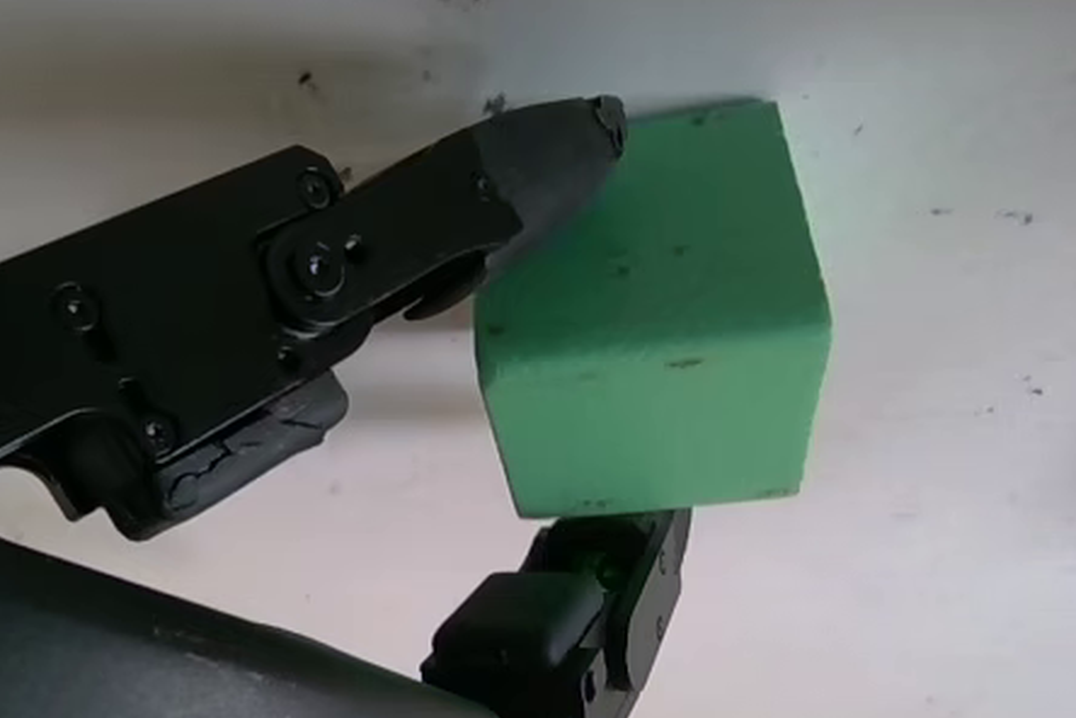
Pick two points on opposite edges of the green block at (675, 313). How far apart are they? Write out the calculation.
Real span ≈ 4.9 cm
Opposite edges: (477, 349), (823, 288)
Span in pixels = √((823 − 477)² + (349 − 288)²) = 351 px
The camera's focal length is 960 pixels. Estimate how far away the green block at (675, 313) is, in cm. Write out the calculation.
Distance from the camera = focal length × real span ÷ span in pixels = 960 × 4.9 ÷ 351 = 13.4 cm
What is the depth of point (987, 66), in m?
0.148
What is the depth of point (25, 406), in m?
0.078
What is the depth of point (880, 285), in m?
0.189
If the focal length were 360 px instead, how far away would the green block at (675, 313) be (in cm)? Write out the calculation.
Distance from the camera = focal length × real span ÷ span in pixels = 360 × 4.9 ÷ 351 = 5.0 cm
